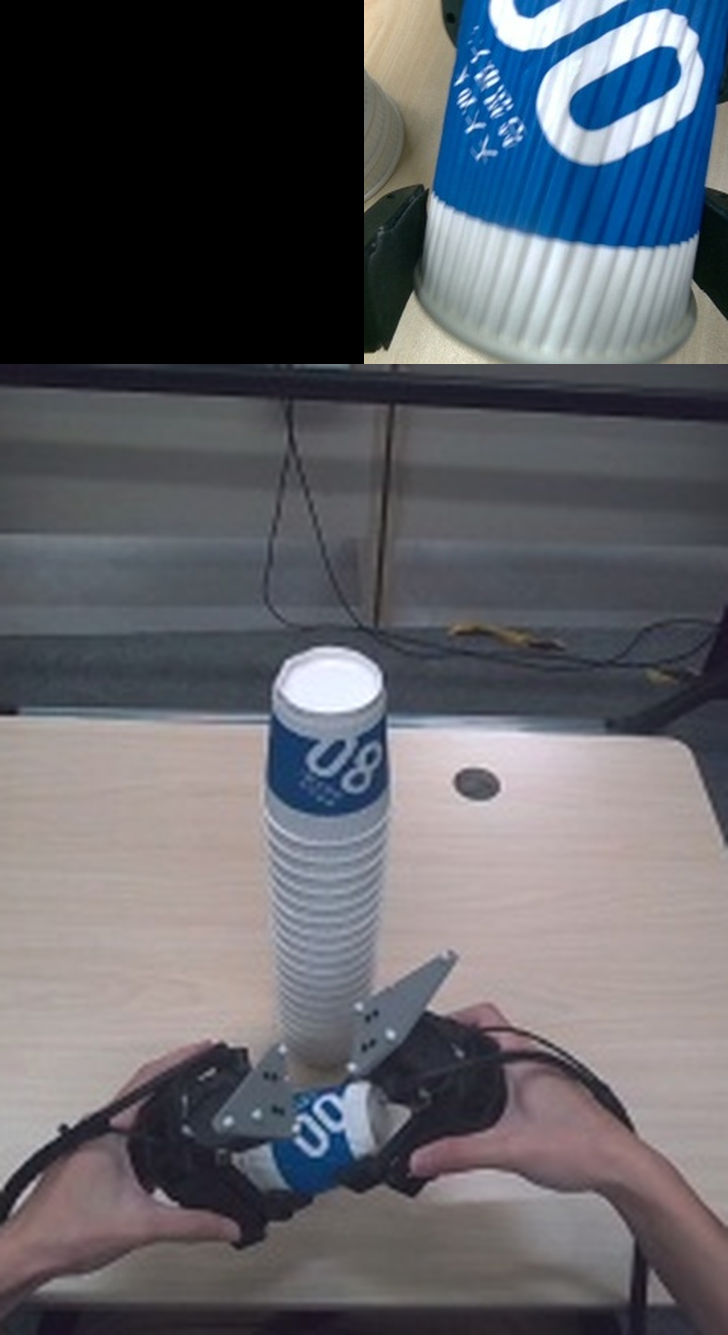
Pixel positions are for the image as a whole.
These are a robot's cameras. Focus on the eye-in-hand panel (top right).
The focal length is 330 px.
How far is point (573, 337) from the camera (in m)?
0.053
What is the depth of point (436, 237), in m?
0.069
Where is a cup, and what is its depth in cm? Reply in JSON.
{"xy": [578, 152], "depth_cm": 5.6}
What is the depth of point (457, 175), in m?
0.068
